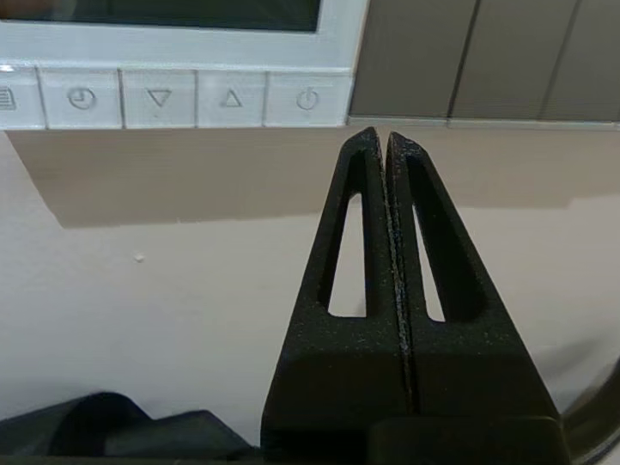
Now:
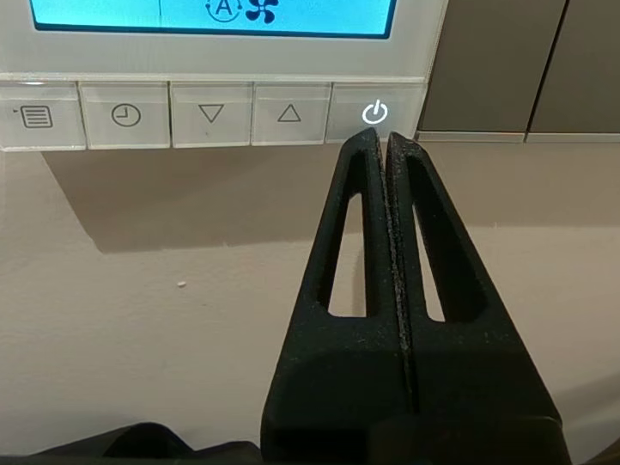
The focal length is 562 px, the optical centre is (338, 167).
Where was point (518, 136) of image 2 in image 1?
[440, 121]
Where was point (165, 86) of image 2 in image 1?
[117, 73]
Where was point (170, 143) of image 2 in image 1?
[122, 124]
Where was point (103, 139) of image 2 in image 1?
[61, 120]
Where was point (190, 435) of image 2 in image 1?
[150, 405]
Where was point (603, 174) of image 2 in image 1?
[529, 159]
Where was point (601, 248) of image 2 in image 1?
[532, 229]
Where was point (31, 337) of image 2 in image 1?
out of view
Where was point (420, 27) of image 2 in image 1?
[345, 24]
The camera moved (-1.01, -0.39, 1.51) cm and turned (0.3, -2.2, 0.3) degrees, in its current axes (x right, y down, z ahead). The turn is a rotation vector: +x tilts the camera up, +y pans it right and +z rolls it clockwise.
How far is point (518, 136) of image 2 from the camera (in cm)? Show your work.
Same point in image 1: (440, 121)
Lens distortion: small
Corrected for the turn = (440, 121) rotated by (-0.3, 2.2, -0.3) degrees = (462, 123)
Parallax in x = 462 − 518 = -56 px
Pixels from centre = 462 − 338 = 124 px
Depth = (focal length × move right − pixels from centre × move ahead) ÷ parallax = (562 × (-1.01) − 124 × 1.51) ÷ (-56) = (-567.62 − 187.24) ÷ (-56) = -754.86 ÷ (-56) = 13.5 cm
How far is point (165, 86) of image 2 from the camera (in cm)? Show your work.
Same point in image 1: (117, 73)
Lens distortion: small
Corrected for the turn = (117, 73) rotated by (-0.3, 2.2, -0.3) degrees = (141, 78)
Parallax in x = 141 − 165 = -24 px
Pixels from centre = 141 − 338 = -197 px
Depth = (focal length × move right − pixels from centre × move ahead) ÷ parallax = (562 × (-1.01) − (-197) × 1.51) ÷ (-24) = (-567.62 − (-297.47)) ÷ (-24) = -270.15 ÷ (-24) = 11.3 cm
